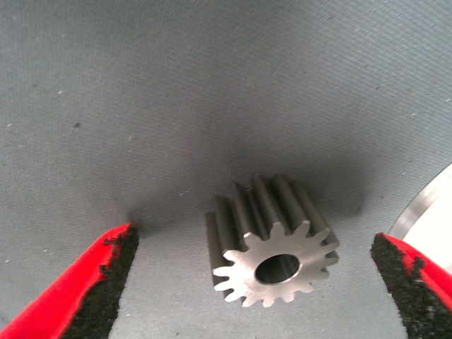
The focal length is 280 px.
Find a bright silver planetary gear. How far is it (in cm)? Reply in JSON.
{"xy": [272, 244], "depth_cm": 7.8}
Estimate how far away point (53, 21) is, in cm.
6.1
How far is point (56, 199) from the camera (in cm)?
8.5
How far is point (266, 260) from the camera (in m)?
0.095
